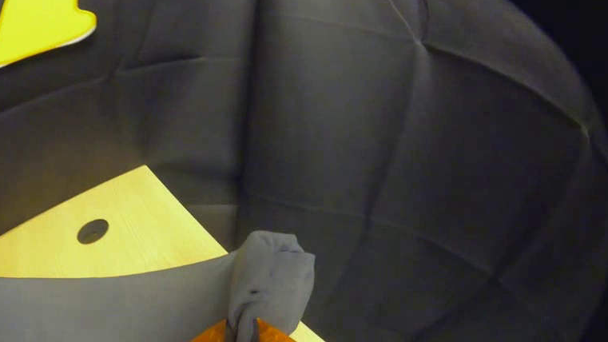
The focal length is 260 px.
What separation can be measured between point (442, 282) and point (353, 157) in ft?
1.17

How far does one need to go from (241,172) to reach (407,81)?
0.39 metres

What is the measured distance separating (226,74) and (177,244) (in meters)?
0.35

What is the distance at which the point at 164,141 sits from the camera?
43.0 centimetres

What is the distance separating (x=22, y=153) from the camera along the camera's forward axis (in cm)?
20.5

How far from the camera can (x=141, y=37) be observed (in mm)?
289

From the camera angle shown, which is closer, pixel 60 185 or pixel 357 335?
pixel 60 185

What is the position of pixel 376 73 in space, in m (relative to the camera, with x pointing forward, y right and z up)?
(0.387, 0.128, 0.182)

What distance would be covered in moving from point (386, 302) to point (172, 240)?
1.684ft

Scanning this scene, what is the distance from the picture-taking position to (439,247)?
0.44 metres

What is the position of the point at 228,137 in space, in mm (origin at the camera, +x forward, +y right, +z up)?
(499, -147, 78)

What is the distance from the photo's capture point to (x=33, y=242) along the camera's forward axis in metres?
0.20

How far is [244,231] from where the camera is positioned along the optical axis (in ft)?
1.90

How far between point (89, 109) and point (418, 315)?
818 millimetres

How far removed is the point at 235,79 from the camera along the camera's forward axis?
0.45 m

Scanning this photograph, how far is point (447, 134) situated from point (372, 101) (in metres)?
0.14

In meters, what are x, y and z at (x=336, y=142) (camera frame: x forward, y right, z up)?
(0.444, 0.058, 0.056)

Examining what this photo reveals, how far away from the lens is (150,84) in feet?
1.15

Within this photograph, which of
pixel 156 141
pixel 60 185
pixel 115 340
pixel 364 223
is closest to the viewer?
pixel 115 340

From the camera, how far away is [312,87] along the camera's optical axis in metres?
0.42

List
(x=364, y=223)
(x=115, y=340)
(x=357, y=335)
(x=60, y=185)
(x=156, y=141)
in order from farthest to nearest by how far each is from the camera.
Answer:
(x=357, y=335)
(x=364, y=223)
(x=156, y=141)
(x=60, y=185)
(x=115, y=340)

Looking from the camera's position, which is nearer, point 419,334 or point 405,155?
point 405,155

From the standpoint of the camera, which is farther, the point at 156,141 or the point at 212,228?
the point at 212,228
